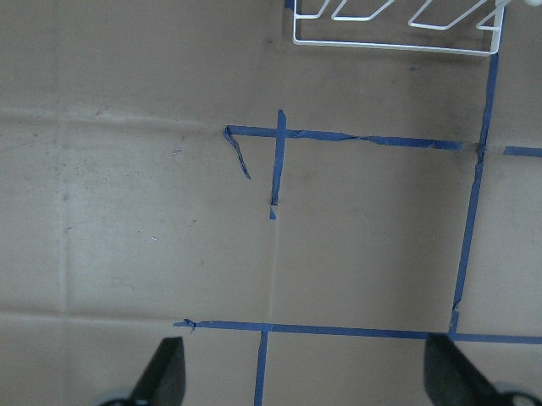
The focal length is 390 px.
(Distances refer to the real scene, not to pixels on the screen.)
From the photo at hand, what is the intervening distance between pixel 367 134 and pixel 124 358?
0.408m

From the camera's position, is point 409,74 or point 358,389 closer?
point 409,74

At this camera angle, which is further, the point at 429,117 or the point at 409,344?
the point at 409,344

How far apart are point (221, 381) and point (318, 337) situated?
13.7cm

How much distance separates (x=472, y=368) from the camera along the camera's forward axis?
0.119 metres

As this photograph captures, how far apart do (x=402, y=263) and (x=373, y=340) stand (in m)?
0.107

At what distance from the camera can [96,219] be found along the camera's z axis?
1.524ft

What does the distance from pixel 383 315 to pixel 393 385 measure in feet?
0.323

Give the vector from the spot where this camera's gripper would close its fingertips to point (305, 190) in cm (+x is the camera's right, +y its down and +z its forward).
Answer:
(2.7, -7.2, 30.7)

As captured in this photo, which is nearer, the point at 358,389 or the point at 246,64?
the point at 246,64

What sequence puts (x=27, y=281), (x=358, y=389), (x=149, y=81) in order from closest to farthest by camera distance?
(x=149, y=81)
(x=27, y=281)
(x=358, y=389)

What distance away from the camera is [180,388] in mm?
140

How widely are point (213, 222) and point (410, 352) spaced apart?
0.988 feet

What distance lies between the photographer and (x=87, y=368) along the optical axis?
1.627 ft

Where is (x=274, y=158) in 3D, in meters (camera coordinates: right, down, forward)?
(0.002, -0.052, 0.460)

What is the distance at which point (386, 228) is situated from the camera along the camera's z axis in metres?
0.478

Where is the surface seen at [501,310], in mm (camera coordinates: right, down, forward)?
(292, 138, 501)

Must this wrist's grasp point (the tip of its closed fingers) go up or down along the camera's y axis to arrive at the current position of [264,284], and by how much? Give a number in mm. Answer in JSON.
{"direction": "down", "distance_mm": 43}

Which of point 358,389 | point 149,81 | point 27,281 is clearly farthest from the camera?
point 358,389

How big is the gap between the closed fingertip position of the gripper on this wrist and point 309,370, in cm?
38.1

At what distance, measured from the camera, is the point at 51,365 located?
494 millimetres

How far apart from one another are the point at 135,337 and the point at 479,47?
1.754 ft

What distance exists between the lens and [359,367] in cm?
50.7

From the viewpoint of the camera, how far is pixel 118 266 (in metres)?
0.475

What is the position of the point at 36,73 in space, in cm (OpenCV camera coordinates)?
(-26.2, -14.4, 43.5)

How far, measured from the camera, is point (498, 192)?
47.5 centimetres

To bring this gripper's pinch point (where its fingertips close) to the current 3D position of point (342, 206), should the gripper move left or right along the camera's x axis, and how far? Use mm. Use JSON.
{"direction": "right", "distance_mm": 72}
